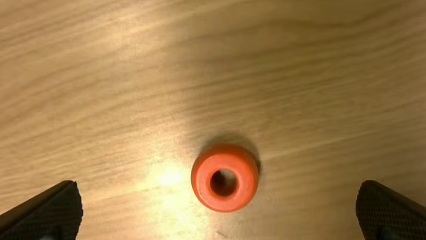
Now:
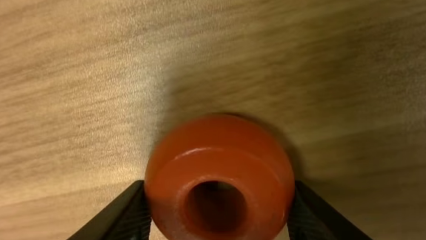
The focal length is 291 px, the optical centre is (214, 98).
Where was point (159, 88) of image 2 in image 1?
[187, 135]
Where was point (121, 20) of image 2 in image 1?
[172, 106]
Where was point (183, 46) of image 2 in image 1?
[198, 117]
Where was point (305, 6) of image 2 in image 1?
[247, 102]
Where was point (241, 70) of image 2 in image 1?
[223, 128]
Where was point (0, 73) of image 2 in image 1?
[115, 128]
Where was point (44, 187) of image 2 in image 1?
[123, 188]
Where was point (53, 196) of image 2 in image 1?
[127, 193]
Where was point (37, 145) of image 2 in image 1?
[125, 164]
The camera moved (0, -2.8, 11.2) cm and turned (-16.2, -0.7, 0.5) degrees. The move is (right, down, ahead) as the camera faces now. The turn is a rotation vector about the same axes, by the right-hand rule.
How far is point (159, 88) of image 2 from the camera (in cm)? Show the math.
Same point in image 1: (187, 135)
Lens distortion: small
With the camera's turn undone = (187, 135) rotated by (16.2, 0.7, -0.5) degrees = (190, 52)
Disparity in y = 52 − 88 = -36 px
Pixels from centre = 52 − 98 = -46 px
Depth = (focal length × move down − pixels from centre × move ahead) / disparity = (291 × (-2.8) − (-46) × 11.2) / (-36) = (-814.8 − (-515.2)) / (-36) = -299.6 / (-36) = 8.3 cm
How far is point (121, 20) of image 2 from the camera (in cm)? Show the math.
Same point in image 1: (172, 106)
Lens distortion: small
With the camera's turn undone = (172, 106) rotated by (16.2, 0.7, -0.5) degrees = (174, 22)
Disparity in x = 174 − 121 = 53 px
Pixels from centre = 174 − 214 = -40 px
Depth = (focal length × move right − pixels from centre × move ahead) / disparity = (291 × 0 − (-40) × 11.2) / 53 = (0 − (-448)) / 53 = 448 / 53 = 8.5 cm
